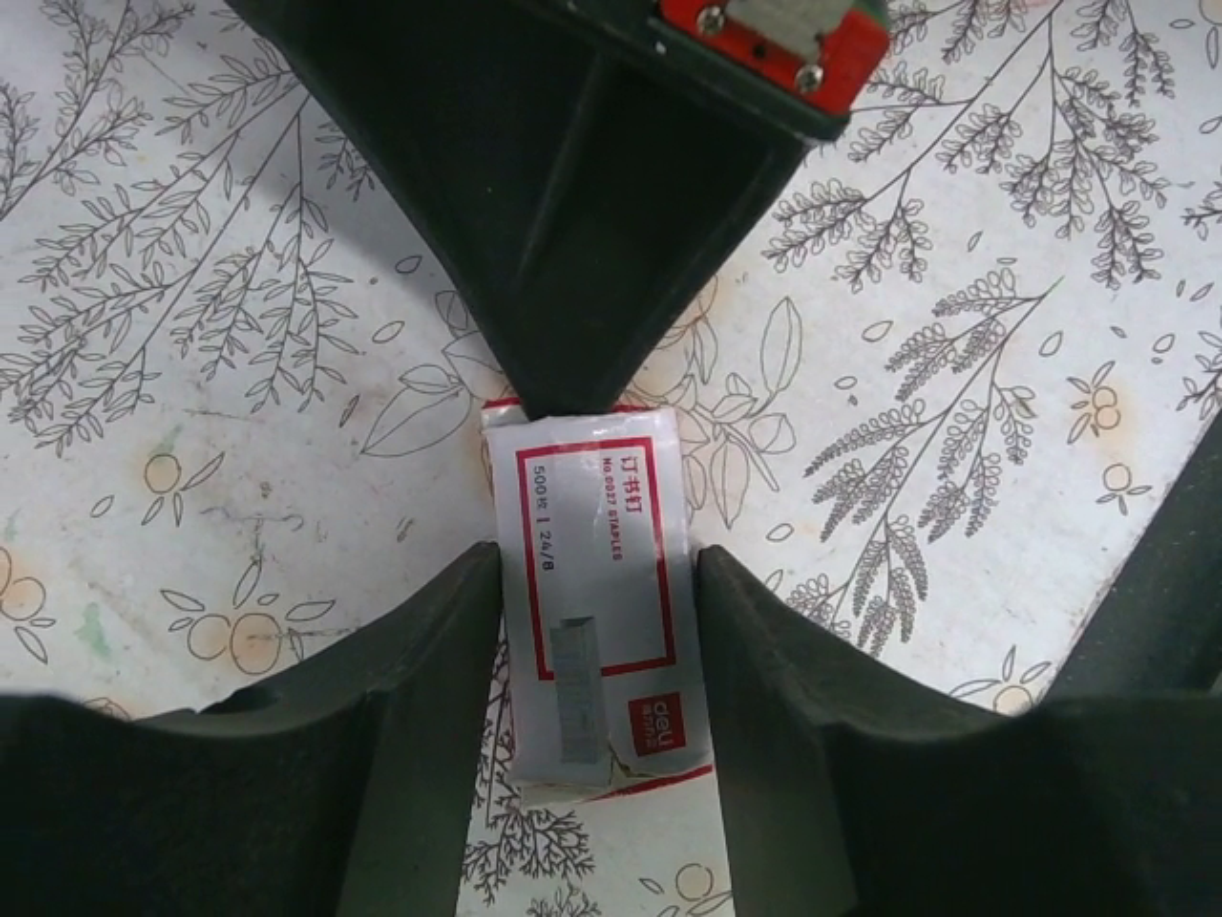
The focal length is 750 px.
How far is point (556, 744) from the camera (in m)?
0.14
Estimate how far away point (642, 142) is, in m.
0.09
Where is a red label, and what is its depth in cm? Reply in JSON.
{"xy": [655, 717], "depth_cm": 13.7}
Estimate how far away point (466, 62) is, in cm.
9.3
